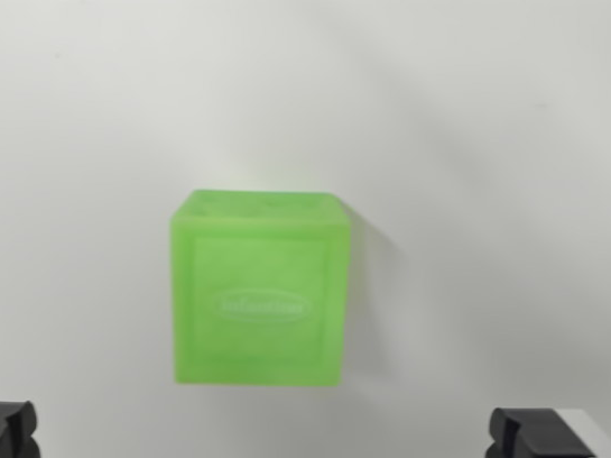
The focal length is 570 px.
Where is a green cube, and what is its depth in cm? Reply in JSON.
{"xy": [259, 258], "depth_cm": 17.0}
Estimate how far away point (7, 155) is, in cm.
21.1
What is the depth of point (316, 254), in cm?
16.9
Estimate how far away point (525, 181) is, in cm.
21.4
